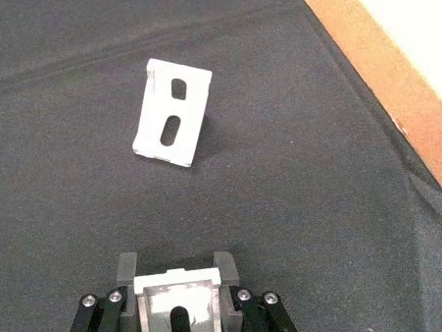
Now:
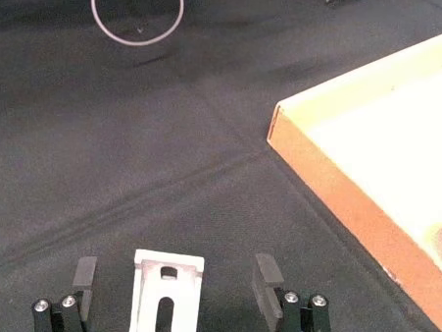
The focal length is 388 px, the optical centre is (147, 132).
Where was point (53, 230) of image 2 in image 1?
[81, 53]
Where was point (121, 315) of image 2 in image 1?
[133, 126]
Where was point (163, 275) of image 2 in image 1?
[176, 93]
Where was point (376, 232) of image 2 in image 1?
[394, 80]
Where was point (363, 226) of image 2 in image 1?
[381, 76]
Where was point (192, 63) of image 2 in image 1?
out of view
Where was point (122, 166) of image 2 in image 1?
[152, 6]
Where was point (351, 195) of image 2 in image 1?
[376, 44]
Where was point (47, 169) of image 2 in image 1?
[80, 2]
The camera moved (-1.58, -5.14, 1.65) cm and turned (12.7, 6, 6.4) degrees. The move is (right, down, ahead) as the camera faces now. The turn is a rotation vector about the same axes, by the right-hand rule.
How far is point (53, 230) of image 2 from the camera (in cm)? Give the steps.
Same point in image 1: (81, 53)
Lens distortion: small
Without the rotation = (81, 53) rotated by (-12.7, -6, -6.4) degrees = (36, 149)
Shift in y = 149 - 230 = -81 px
Pixels from centre = 149 - 132 = 17 px
Depth = (focal length * move down - pixels from centre * move ahead) / shift = (388 * (-5.14) - 17 * 1.65) / (-81) = (-1994.32 - 28.05) / (-81) = -2022.37 / (-81) = 25.0 cm
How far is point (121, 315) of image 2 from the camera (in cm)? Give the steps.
Same point in image 1: (133, 126)
Lens distortion: small
Without the rotation = (133, 126) rotated by (-12.7, -6, -6.4) degrees = (95, 217)
Shift in y = 217 - 315 = -98 px
Pixels from centre = 217 - 132 = 85 px
Depth = (focal length * move down - pixels from centre * move ahead) / shift = (388 * (-5.14) - 85 * 1.65) / (-98) = (-1994.32 - 140.25) / (-98) = -2134.57 / (-98) = 21.8 cm
